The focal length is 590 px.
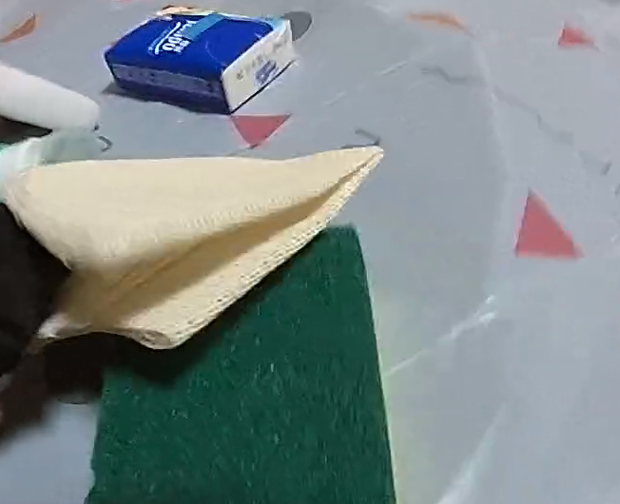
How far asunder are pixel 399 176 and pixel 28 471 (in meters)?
0.160

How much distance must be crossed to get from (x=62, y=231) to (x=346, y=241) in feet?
0.235

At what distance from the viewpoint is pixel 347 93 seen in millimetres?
250

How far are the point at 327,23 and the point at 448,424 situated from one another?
217 millimetres

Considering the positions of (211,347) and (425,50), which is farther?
(425,50)

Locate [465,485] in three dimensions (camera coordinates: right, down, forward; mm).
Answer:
(40, 58, 137)

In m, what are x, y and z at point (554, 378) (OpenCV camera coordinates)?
(0.071, 0.034, 0.156)

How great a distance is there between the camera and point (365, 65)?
261 millimetres

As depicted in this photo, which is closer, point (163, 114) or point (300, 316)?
point (300, 316)

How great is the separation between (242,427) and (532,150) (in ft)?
0.536

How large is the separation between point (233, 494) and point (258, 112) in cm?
18.0

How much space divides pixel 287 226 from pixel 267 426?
0.048 meters

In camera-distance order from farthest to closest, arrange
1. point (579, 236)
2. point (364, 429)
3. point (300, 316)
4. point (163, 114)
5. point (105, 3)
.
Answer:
point (105, 3) > point (163, 114) > point (579, 236) > point (300, 316) > point (364, 429)

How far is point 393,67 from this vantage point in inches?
10.14

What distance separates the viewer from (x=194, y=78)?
0.800ft

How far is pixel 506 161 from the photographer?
0.706 ft

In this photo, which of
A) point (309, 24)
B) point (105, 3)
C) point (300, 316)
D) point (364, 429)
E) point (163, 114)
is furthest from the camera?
point (105, 3)

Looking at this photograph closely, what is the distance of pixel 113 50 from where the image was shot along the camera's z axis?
0.859 feet

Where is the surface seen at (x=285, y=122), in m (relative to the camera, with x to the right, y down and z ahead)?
(-0.010, -0.055, 0.244)

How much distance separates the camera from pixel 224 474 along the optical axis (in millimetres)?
112

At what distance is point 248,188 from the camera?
0.458 ft

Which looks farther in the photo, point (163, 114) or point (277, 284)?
point (163, 114)

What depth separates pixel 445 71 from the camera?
0.253m
